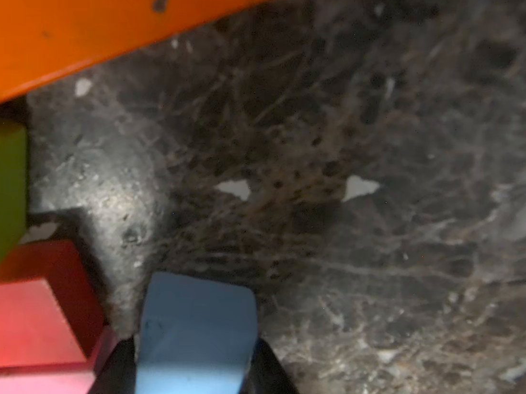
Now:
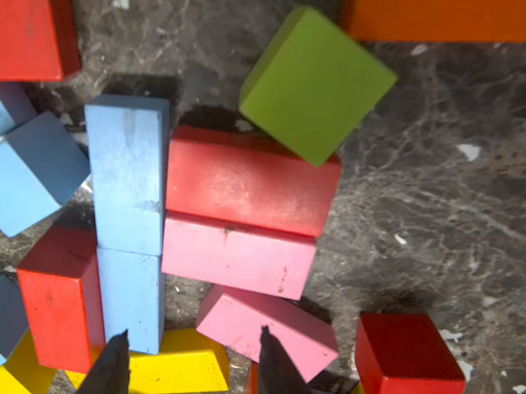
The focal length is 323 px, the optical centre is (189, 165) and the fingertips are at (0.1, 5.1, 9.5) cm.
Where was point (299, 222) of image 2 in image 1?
[52, 353]
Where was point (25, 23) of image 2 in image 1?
out of view
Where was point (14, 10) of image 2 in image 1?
out of view
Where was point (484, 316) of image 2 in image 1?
[392, 373]
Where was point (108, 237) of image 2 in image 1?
out of view
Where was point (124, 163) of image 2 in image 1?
out of view
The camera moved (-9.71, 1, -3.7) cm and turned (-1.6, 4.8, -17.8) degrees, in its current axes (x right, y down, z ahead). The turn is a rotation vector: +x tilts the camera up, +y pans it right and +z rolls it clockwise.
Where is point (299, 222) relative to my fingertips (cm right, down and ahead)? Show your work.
Match in image 1: (52, 353)
Lens distortion: small
With the camera's turn undone = (52, 353) rotated by (1.6, -4.8, 17.8) degrees = (-31, 293)
Shift in x = -31 - 299 = -330 px
Pixels from centre = -31 - 189 = -220 px
Depth = (focal length * move right - pixels from centre * move ahead) / shift = (323 * (-9.71) - (-220) * (-3.7)) / (-330) = (-3136.33 - 814) / (-330) = -3950.33 / (-330) = 12.0 cm
Right of the camera = (x - centre x) * depth / focal length = (299 - 189) * 12.0 / 323 = 4.1 cm
Down from the camera = (y - centre y) * depth / focal length = (222 - 165) * 12.0 / 323 = 2.1 cm
Offset = (right, down, depth) - fingertips = (4.1, 2.1, 12.0) - (0.1, 5.1, 9.5) = (4.0, -3.0, 2.5) cm
Between the fingers? no
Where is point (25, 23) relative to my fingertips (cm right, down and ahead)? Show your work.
Match in image 1: out of view, so can't triangulate
Depth by eye: about 10.6 cm
Right of the camera: about -5.4 cm
Down from the camera: about -4.4 cm
Offset = (right, down, depth) - fingertips = (-5.4, -4.4, 10.6) - (0.1, 5.1, 9.5) = (-5.5, -9.5, 1.1) cm
Between the fingers? no
